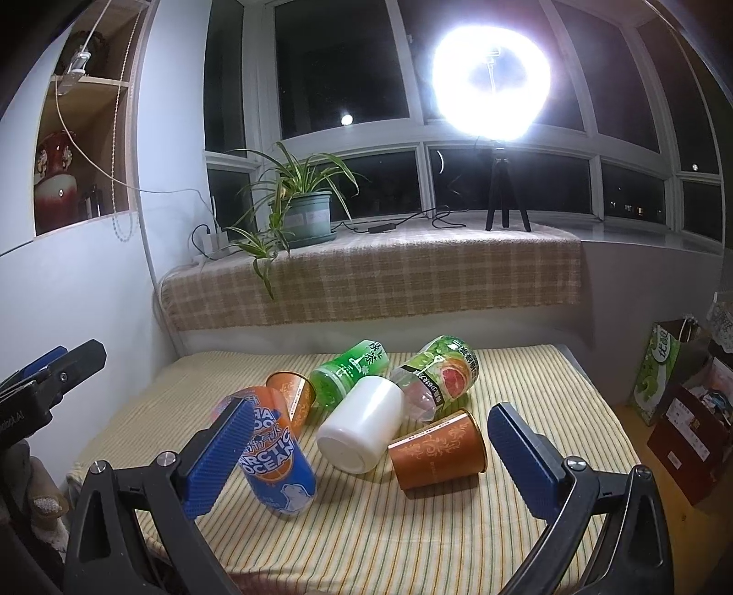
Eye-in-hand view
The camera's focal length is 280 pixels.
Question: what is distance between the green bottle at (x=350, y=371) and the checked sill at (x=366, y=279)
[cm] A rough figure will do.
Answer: 18

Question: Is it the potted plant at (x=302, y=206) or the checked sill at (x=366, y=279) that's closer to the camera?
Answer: checked sill

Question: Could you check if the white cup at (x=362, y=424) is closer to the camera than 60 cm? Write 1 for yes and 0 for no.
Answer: 1

